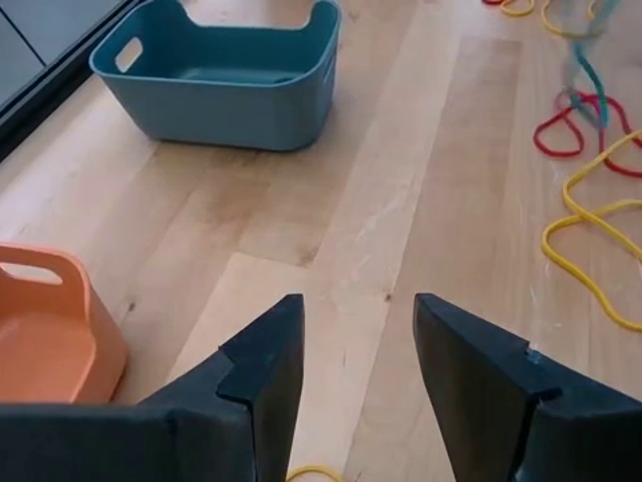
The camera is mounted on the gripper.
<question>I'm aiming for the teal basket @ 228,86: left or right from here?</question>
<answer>Left.</answer>
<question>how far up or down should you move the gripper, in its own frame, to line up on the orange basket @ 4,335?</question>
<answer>Down 6.6 centimetres.</answer>
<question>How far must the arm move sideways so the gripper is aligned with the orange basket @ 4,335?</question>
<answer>Left 17.7 centimetres.</answer>
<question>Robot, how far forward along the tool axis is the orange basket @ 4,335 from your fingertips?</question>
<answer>10.0 centimetres.</answer>
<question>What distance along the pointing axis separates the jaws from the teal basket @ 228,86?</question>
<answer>16.5 centimetres.</answer>
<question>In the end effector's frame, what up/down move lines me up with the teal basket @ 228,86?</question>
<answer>Up 5.7 centimetres.</answer>
